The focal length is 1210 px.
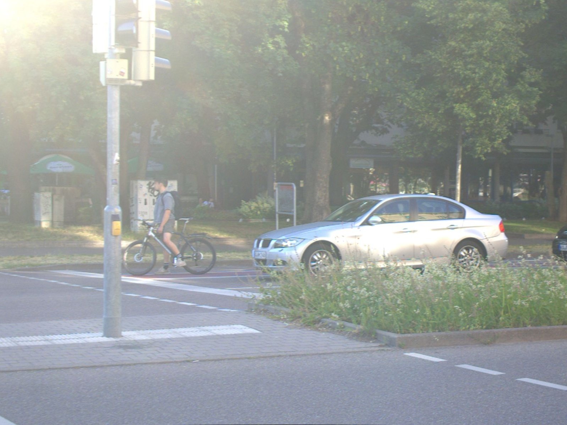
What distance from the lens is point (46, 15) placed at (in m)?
28.1

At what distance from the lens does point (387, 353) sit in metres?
10.3

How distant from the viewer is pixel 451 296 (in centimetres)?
1122

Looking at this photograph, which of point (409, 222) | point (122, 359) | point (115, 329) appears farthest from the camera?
point (409, 222)

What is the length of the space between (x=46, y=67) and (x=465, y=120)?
10509 millimetres

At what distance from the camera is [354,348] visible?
34.9 feet

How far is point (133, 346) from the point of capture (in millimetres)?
10611

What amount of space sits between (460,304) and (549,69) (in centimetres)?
2525

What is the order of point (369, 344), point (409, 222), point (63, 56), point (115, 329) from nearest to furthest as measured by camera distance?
point (369, 344)
point (115, 329)
point (409, 222)
point (63, 56)

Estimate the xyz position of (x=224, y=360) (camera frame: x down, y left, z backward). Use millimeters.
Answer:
(1199, 483, -9931)

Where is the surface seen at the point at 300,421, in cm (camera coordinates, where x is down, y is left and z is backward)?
(132, -11, -768)

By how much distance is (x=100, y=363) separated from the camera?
31.6ft

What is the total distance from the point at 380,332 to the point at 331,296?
5.95 feet

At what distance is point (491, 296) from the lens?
11.8 metres

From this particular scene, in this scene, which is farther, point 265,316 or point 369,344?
point 265,316

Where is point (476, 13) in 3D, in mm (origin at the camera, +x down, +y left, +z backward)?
(-4821, -4690, -29604)

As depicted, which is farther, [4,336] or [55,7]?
[55,7]

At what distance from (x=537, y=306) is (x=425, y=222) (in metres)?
9.06

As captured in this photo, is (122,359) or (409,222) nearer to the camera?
(122,359)

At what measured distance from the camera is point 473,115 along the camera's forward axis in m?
29.1

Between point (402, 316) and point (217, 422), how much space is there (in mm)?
3551

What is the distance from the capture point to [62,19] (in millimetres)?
28094

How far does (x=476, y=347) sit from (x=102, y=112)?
64.2 feet
